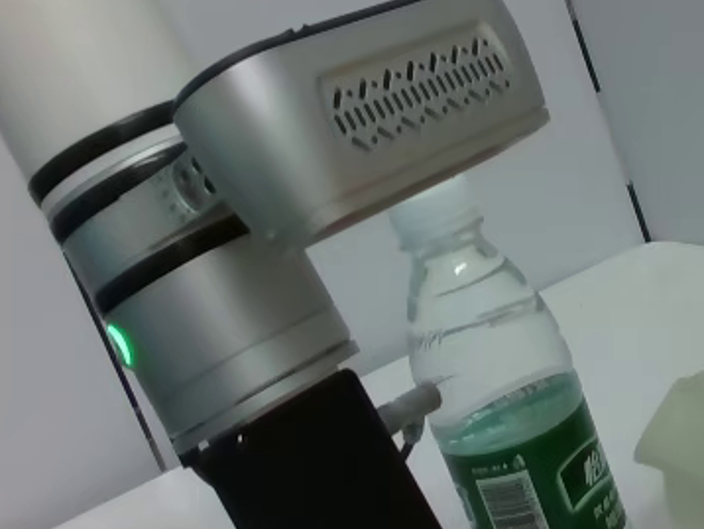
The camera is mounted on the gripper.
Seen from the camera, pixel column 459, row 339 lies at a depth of 43.7 cm.
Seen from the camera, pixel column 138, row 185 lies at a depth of 30.9 cm.
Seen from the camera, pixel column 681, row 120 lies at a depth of 82.0 cm.
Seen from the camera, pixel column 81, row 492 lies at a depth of 85.1 cm.
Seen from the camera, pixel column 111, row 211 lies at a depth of 31.1 cm.
